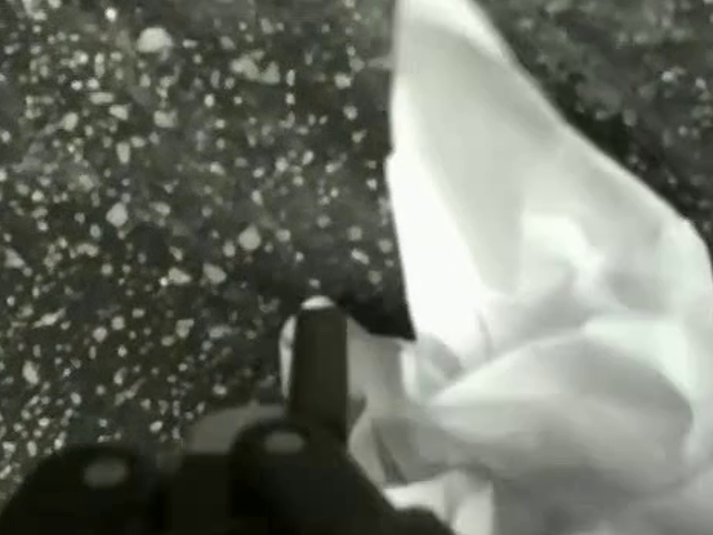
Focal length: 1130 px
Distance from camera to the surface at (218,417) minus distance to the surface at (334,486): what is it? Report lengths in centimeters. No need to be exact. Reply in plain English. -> 7 centimetres more distance.
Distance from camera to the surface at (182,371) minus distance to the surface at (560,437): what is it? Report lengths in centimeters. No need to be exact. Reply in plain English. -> 4 centimetres more distance.
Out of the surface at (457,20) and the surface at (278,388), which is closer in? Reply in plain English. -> The closer one is the surface at (457,20).
